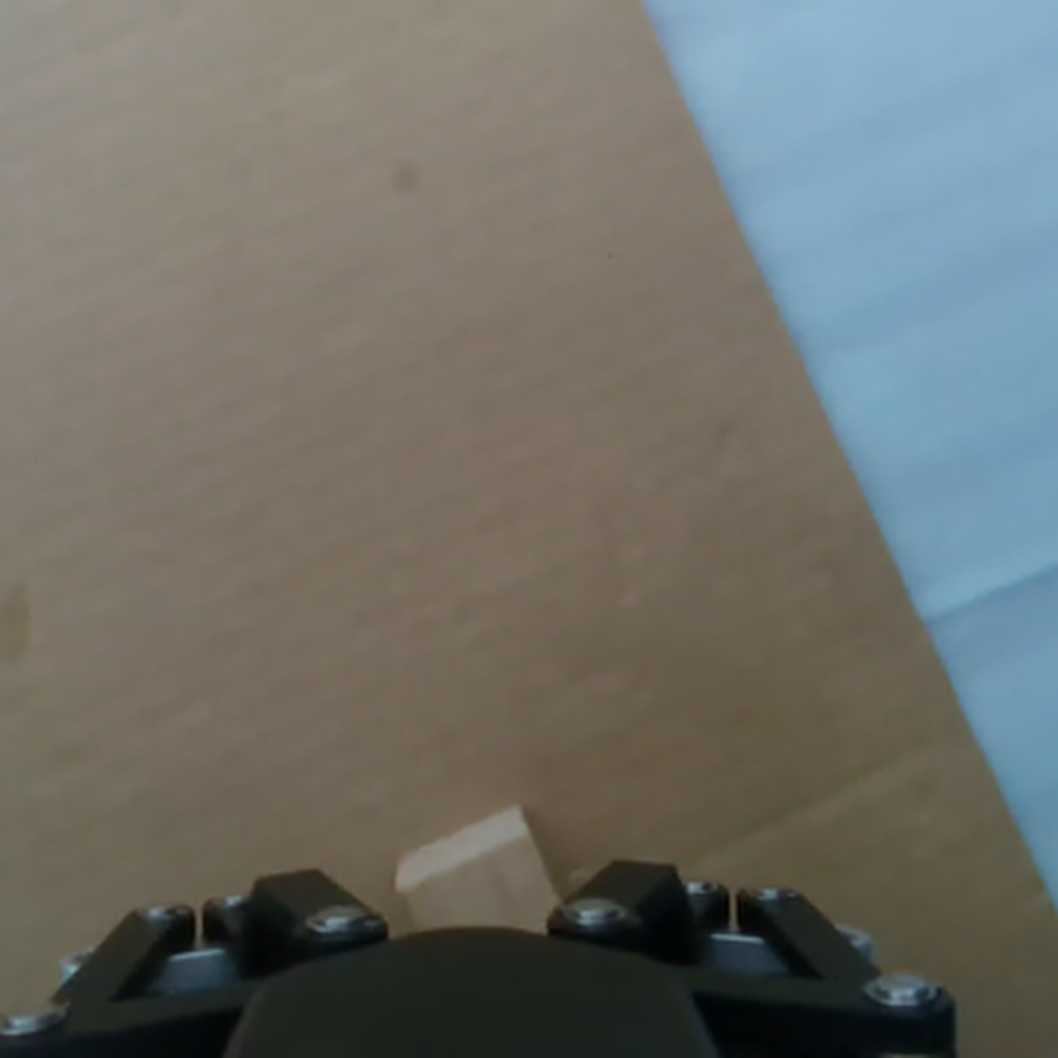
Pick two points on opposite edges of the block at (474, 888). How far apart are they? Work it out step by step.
Physical span ≈ 2.8 cm
Edge pixels: (411, 914), (544, 860)
Span in pixels = sqrt((544 - 411)^2 + (914 - 860)^2) = 144 px
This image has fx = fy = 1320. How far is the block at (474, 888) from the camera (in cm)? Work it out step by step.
Distance from the camera = focal length * physical span / span in pixels = 1320 * 2.8 / 144 = 25.7 cm
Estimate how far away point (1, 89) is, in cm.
29.5
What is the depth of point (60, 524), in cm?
29.2
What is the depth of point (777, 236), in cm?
30.8
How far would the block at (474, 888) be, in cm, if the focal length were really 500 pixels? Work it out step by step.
Distance from the camera = focal length * physical span / span in pixels = 500 * 2.8 / 144 = 9.7 cm
